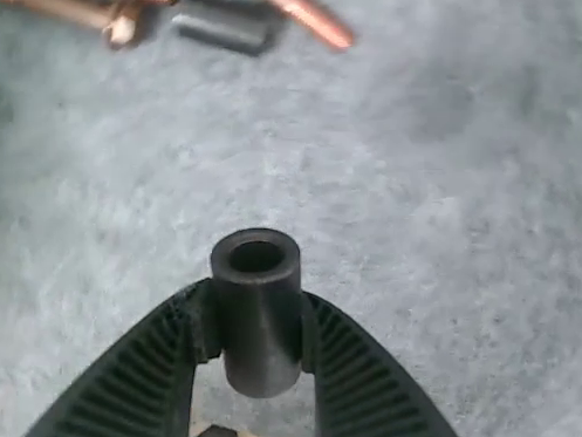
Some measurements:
Operator: How much farther from the camera is pixel (402, 104) than pixel (385, 429)? Round it.
Robot: 14 cm behind.
Operator: How much farther from the camera is pixel (424, 353) than the black sleeve at (257, 286)? Round it.
Robot: 15 cm behind.
Operator: How much farther from the camera is pixel (576, 425) than pixel (171, 391)? Round it.
Robot: 18 cm behind.
